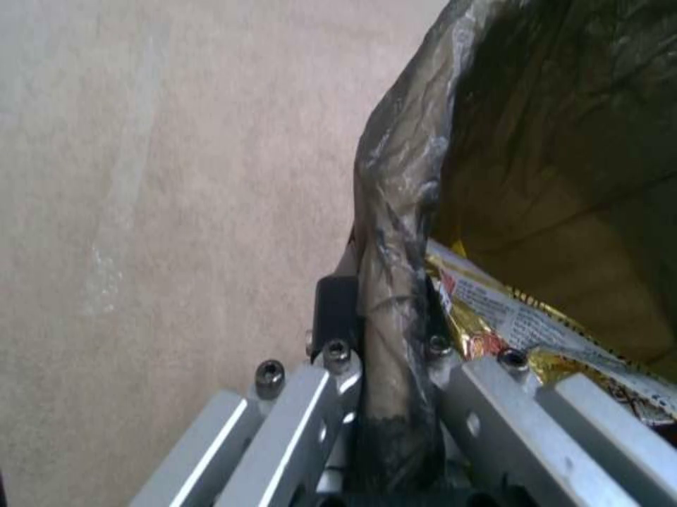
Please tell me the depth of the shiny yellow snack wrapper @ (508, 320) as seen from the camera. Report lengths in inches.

11.7 inches.

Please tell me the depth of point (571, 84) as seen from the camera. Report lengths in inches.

7.1 inches.

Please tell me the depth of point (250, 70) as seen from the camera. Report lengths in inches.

29.3 inches.

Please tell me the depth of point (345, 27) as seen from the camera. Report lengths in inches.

36.6 inches.

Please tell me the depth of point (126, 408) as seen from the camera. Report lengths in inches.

15.4 inches.

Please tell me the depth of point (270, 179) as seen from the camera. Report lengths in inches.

24.0 inches.

